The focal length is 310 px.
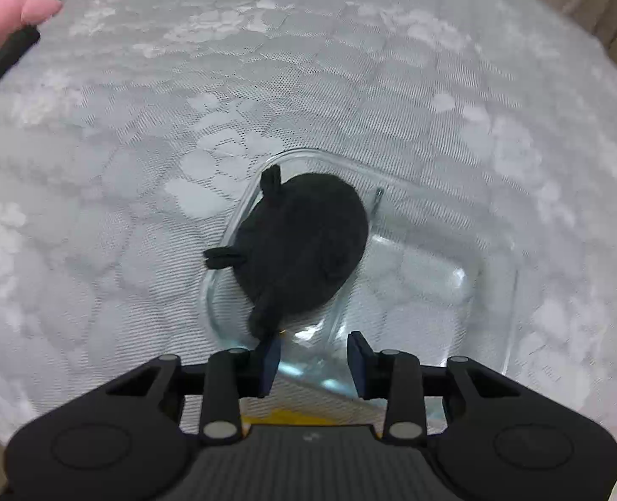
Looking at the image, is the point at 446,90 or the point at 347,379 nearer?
the point at 347,379

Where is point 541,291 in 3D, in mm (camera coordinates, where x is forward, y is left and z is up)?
(233, -216, -35)

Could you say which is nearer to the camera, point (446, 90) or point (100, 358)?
point (100, 358)

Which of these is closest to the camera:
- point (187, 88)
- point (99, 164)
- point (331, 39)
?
point (99, 164)

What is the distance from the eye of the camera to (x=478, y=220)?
25.4 cm

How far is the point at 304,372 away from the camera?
20.9cm

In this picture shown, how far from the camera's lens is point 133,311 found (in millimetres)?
218

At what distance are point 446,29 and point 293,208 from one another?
444 mm

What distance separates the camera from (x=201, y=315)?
220 mm

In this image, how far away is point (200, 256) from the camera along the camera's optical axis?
0.770ft

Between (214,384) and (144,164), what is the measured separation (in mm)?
258

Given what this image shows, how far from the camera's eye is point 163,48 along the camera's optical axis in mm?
331

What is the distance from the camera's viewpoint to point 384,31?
1.151 feet

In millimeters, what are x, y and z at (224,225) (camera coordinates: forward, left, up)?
(244, 66, 20)

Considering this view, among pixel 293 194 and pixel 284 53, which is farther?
pixel 284 53

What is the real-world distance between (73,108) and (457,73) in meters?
0.499

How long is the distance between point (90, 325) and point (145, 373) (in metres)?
0.191

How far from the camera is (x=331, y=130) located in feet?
0.919

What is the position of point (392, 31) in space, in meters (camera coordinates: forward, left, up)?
(0.352, -0.115, 0.306)

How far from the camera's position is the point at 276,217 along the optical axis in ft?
0.548

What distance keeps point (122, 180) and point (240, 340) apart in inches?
7.41

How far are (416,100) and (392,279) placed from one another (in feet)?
0.672

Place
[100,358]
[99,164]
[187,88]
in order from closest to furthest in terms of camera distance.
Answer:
[100,358], [99,164], [187,88]
